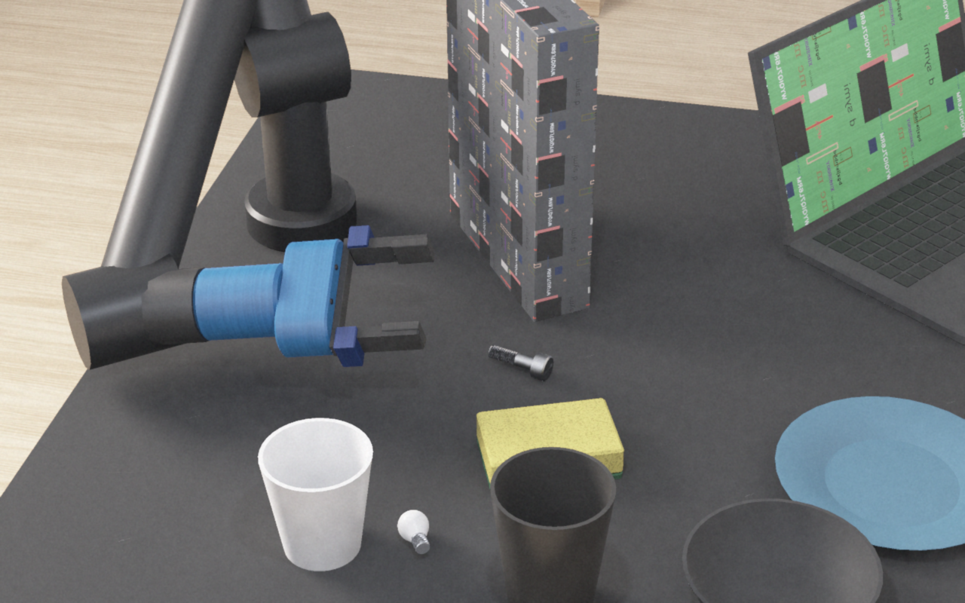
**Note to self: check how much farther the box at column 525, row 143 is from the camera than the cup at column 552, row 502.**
approximately 0.22 m

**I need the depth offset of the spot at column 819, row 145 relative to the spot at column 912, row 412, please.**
approximately 0.22 m

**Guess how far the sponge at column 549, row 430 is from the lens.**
approximately 1.40 m

